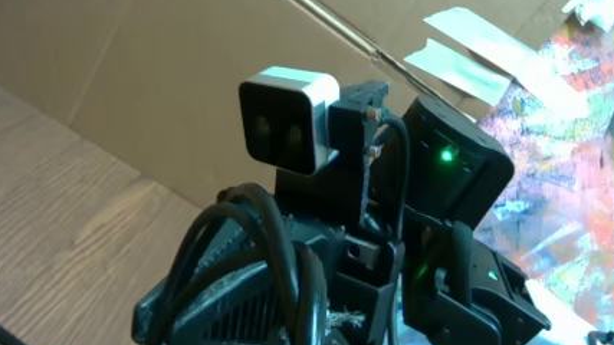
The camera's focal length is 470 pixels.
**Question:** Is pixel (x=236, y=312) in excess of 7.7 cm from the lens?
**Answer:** yes

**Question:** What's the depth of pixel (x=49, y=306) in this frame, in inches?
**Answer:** 22.3

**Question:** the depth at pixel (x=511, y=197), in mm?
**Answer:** 897

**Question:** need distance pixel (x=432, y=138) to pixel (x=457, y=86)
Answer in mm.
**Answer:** 588

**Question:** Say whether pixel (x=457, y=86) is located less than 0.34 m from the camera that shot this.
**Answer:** no

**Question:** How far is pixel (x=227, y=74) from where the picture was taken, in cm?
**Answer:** 81.1

